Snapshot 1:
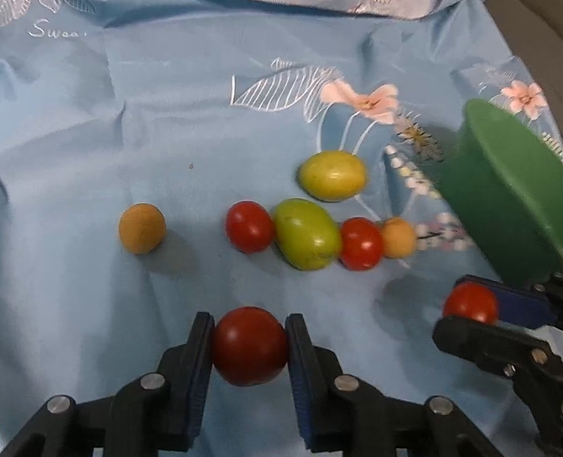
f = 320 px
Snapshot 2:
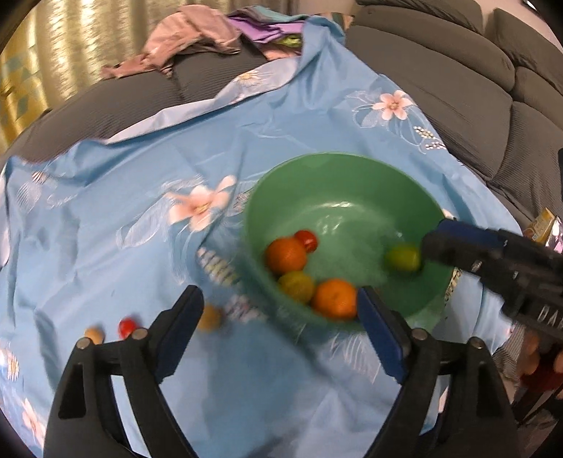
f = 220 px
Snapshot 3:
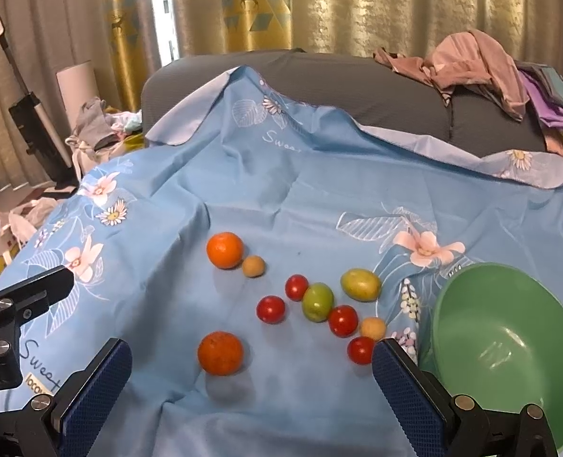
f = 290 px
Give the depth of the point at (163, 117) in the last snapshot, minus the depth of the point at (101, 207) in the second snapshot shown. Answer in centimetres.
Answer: 34.4
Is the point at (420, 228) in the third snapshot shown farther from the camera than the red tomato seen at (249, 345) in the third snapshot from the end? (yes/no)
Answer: Yes
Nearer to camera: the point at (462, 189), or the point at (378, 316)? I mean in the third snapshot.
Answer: point at (378, 316)
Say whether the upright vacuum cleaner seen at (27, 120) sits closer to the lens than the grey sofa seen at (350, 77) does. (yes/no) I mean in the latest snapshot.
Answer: No
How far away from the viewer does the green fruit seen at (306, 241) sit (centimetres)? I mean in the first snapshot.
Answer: 16.3
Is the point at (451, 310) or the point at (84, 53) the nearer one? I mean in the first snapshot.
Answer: point at (451, 310)
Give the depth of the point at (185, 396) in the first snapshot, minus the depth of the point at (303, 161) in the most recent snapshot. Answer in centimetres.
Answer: -49.7
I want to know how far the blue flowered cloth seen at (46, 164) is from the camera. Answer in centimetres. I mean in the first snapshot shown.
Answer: 16.0
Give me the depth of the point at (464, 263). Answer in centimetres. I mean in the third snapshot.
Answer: 35.1
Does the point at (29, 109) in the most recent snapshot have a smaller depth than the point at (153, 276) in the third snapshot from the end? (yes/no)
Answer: No
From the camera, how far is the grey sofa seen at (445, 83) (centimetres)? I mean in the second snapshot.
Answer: 43.4
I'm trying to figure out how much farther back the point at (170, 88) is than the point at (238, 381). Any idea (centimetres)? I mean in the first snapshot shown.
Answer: 10.6
